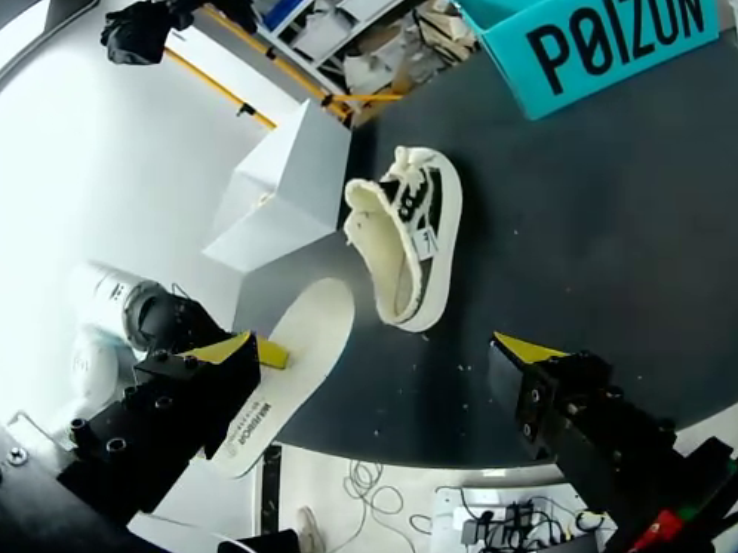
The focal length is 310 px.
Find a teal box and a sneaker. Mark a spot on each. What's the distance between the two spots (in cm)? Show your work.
Teal box: at (562, 27), depth ~ 25.8 cm
Sneaker: at (400, 226), depth ~ 33.3 cm
Difference across the image ~ 29.9 cm
Depth difference = 33.3 - 25.8 = 7.5 cm
Total distance = sqrt(difference across the image**2 + depth difference**2) = sqrt(29.9**2 + 7.5**2) = 30.8 cm
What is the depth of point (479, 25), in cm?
49.7
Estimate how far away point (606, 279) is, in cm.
23.8
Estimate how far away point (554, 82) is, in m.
0.323
